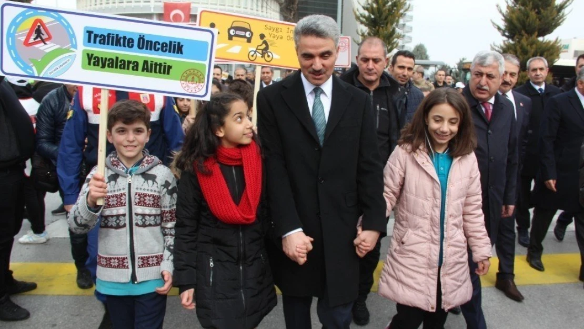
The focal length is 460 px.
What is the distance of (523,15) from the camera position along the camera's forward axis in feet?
62.0

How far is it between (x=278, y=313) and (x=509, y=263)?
79.5 inches

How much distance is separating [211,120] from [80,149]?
4.89 feet

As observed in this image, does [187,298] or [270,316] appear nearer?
[187,298]

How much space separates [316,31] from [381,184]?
2.74 ft

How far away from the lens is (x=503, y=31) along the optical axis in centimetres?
2000

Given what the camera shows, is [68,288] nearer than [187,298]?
No

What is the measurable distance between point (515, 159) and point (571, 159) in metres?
1.22

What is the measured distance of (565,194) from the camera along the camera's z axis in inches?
169

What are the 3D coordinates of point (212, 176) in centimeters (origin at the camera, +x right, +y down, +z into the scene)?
(-39, 6, 223)

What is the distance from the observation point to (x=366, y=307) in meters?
3.51

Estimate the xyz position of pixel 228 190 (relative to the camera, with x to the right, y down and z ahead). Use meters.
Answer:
(-0.31, 0.13, 2.22)

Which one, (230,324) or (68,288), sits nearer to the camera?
(230,324)

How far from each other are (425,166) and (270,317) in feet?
5.65

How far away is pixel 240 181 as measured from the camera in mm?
2289

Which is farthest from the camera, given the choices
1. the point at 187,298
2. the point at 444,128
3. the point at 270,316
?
the point at 270,316

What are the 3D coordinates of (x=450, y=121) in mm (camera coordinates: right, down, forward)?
(914, -246, 2639)

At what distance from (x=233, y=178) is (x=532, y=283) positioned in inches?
129

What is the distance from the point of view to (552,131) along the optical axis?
430 cm

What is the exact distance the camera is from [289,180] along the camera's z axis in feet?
7.52

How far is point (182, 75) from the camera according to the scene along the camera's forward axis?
2609 mm

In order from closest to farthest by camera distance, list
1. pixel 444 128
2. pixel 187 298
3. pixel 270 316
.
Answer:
pixel 187 298 < pixel 444 128 < pixel 270 316

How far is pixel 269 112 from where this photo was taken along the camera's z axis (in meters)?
2.32
